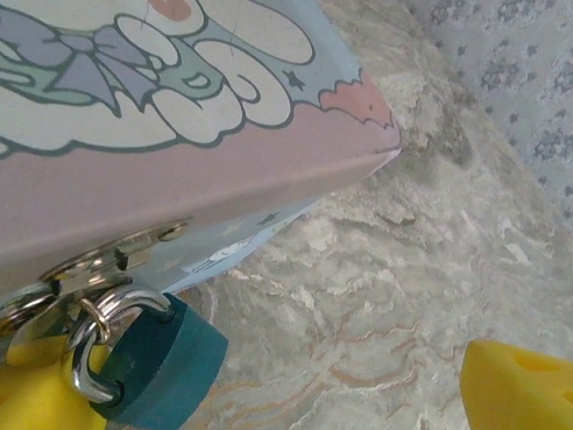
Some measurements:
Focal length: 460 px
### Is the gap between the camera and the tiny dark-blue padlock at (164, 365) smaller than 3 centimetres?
No

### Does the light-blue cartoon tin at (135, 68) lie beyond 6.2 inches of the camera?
No

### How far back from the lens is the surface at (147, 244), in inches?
Roughly 2.7 inches

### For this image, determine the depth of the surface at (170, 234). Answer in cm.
Roughly 7.0 centimetres

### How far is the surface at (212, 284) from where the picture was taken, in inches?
Roughly 5.9 inches

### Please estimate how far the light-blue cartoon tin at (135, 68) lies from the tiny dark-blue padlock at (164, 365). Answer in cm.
Roughly 4.8 centimetres

